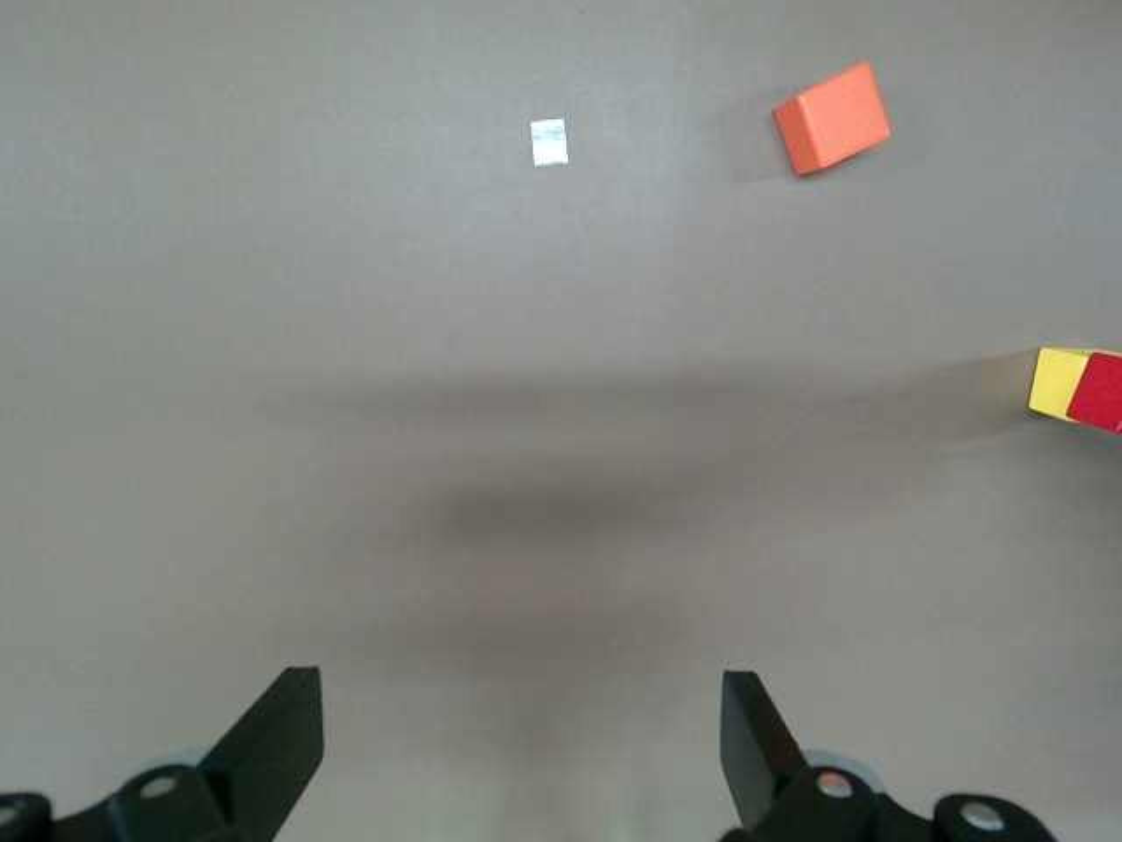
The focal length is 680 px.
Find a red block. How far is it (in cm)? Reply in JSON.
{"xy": [828, 123], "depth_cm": 45.3}
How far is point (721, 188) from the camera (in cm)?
49.9
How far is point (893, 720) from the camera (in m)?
0.63
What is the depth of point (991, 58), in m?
0.48
